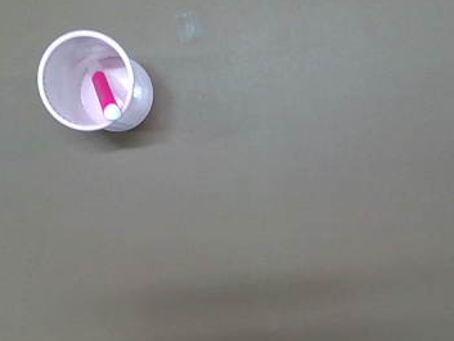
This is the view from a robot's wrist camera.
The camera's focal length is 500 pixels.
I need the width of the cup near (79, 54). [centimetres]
11.0 centimetres

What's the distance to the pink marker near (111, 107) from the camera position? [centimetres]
44.7 centimetres

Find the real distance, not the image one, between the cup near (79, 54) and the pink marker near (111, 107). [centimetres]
10.1 centimetres

